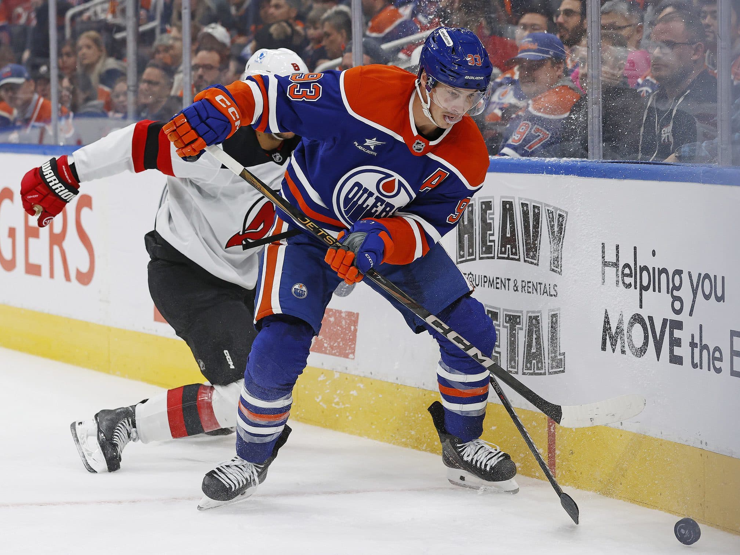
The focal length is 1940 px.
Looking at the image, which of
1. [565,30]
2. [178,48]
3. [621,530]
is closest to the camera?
[621,530]

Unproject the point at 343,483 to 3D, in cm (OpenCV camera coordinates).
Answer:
(-7, 58, 546)

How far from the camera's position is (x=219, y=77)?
802cm

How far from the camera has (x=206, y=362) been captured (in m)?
5.57

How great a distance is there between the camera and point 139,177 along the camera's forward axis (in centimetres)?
795

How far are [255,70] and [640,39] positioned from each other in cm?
115

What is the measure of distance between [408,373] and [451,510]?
125 centimetres

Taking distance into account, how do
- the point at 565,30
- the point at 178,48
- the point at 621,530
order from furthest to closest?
the point at 178,48 > the point at 565,30 > the point at 621,530

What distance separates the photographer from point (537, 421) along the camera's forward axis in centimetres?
552

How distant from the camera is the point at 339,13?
700 centimetres

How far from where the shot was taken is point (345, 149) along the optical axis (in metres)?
4.81

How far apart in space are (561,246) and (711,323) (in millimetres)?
831

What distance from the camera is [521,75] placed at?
596 cm

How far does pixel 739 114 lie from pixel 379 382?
2.03 meters

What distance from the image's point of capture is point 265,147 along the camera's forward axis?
5.48 meters

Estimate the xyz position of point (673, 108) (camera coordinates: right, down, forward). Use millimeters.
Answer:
(802, -445, 5122)

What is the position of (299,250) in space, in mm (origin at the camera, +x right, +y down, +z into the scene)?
(-181, -70, 5006)

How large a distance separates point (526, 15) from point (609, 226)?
0.99 metres

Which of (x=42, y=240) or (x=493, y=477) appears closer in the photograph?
(x=493, y=477)

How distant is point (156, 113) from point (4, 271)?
1399mm

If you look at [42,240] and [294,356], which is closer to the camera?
[294,356]

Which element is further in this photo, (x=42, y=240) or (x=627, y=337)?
(x=42, y=240)

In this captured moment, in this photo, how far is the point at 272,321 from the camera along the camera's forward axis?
4.80 meters
